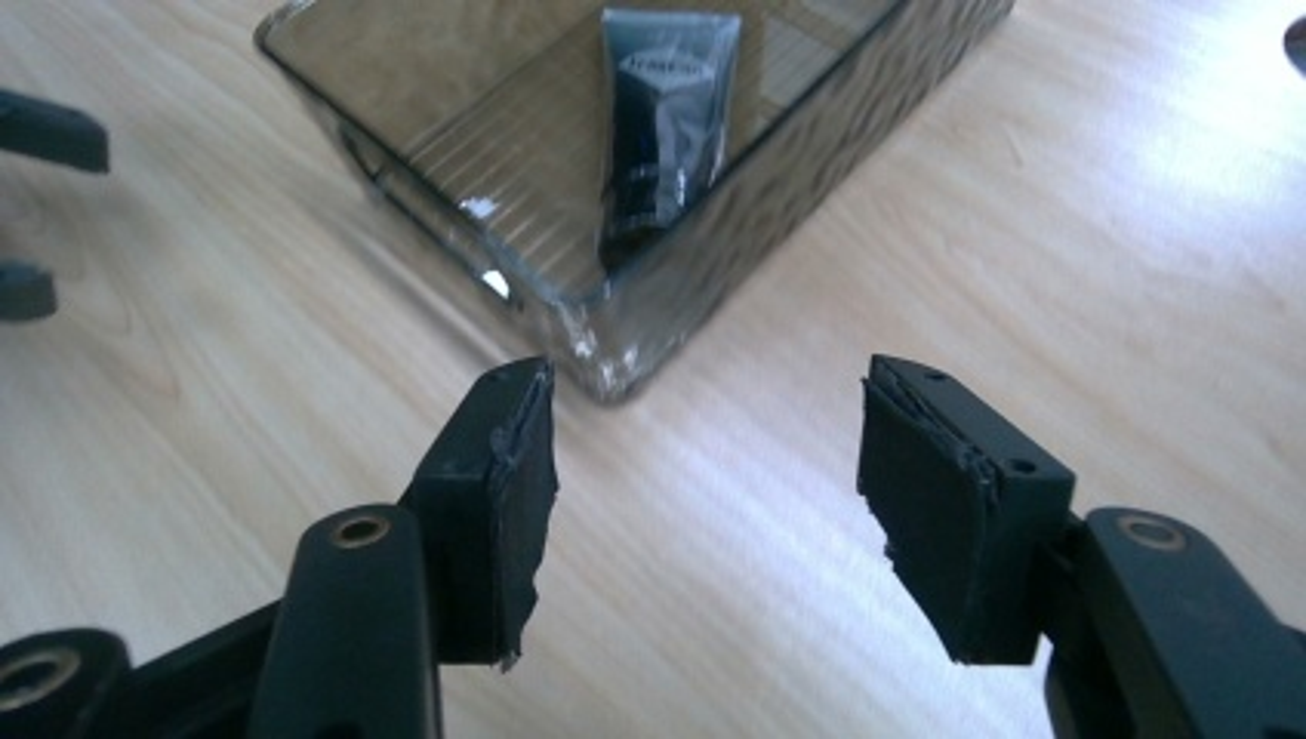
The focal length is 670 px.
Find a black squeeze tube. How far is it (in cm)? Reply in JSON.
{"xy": [669, 50], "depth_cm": 26.9}
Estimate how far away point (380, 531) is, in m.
0.068
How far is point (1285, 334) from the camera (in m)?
0.228
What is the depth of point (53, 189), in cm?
29.5
